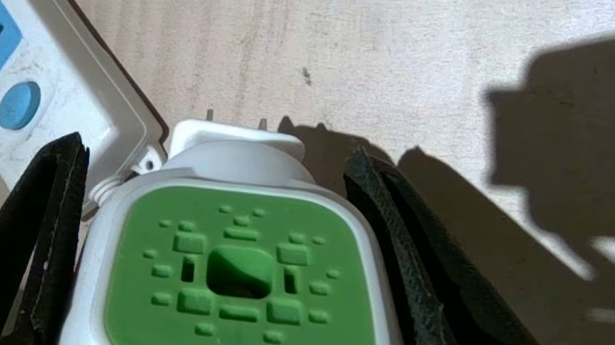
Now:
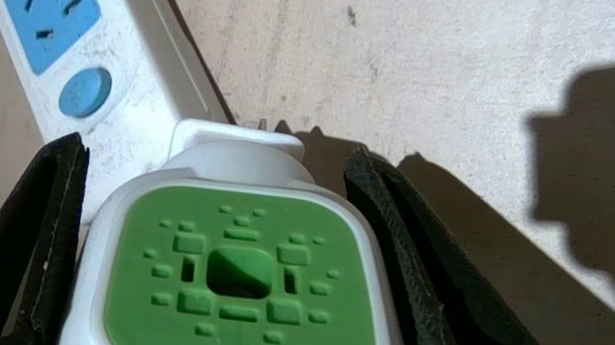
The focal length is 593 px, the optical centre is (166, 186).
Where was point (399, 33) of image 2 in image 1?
[349, 92]
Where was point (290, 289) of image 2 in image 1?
on the gripper
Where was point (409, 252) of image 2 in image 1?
on the gripper
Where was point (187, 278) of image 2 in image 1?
on the gripper
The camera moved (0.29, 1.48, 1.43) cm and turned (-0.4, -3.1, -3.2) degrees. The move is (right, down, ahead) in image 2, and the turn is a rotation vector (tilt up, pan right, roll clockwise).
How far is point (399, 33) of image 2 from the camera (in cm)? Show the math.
Same point in image 1: (349, 92)
Lens distortion: small
Without the rotation = (349, 92) rotated by (0.4, 3.1, 3.2) degrees = (390, 97)
Disparity in y = 97 - 33 = 64 px
Pixels from centre = 97 - 186 = -89 px
Depth = (focal length · move down - pixels from centre · move ahead) / disparity = (593 · 1.48 - (-89) · 1.43) / 64 = (877.64 - (-127.27)) / 64 = 1004.91 / 64 = 15.7 cm
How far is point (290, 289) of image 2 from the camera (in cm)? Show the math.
Same point in image 1: it moves with the camera, so can't triangulate
Estimated depth ≈ 8.0 cm
